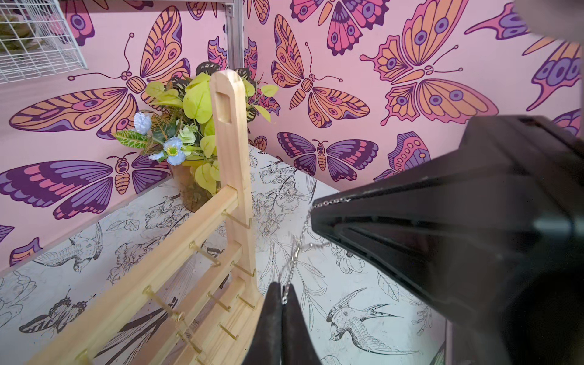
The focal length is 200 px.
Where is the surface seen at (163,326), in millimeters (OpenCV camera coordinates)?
(-112, 131, 194)

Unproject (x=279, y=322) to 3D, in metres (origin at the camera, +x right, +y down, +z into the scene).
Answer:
(-0.001, 0.046, 0.071)

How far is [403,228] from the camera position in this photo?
8.4cm

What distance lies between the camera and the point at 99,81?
1.354 feet

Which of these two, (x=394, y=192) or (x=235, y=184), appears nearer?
(x=394, y=192)

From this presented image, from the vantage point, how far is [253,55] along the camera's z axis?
0.625 meters

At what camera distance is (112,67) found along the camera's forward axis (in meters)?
0.422

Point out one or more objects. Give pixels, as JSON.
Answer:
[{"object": "necklace", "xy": [299, 246]}]

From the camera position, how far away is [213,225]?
19.0 cm

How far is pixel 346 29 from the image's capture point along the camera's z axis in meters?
0.456

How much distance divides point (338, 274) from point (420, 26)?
0.484m

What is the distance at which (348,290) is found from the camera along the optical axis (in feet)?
1.358

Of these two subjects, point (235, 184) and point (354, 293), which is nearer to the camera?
point (235, 184)

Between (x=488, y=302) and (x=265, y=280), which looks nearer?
(x=488, y=302)

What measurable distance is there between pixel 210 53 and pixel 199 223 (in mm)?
578

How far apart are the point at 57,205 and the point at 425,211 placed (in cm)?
63.6

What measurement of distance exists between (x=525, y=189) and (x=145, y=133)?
1.411ft

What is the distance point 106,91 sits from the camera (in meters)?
0.427
